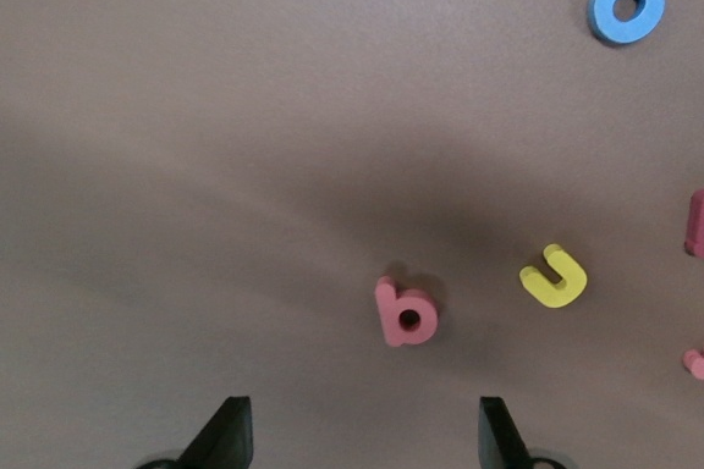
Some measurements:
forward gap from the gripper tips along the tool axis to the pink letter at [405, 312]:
54 mm
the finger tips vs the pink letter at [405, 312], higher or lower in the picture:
lower
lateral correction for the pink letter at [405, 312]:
right by 15 mm
